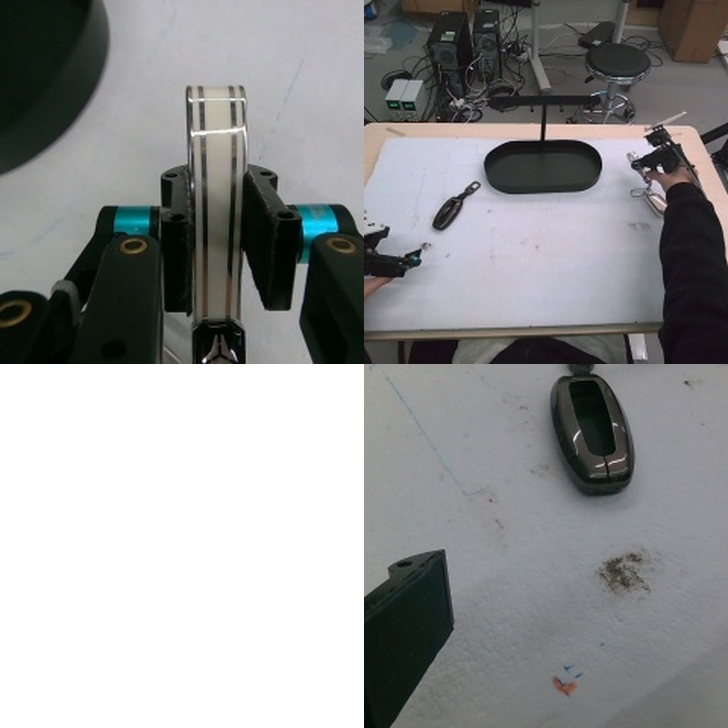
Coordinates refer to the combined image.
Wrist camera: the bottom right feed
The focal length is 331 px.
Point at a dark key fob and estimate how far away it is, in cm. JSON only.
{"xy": [593, 434], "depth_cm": 17.4}
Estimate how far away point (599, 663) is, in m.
0.129
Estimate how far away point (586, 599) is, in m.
0.142
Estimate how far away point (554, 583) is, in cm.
14.6
